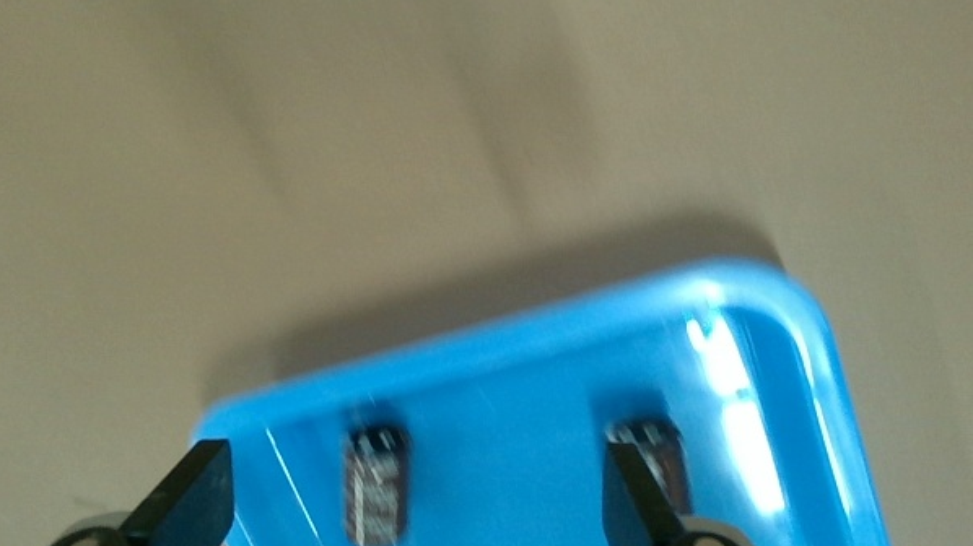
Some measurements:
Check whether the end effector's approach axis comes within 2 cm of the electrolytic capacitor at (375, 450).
No
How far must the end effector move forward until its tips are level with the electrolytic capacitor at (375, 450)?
9.5 cm
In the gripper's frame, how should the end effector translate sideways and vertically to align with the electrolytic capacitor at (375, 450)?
Left by 2.4 cm, then down by 3.5 cm
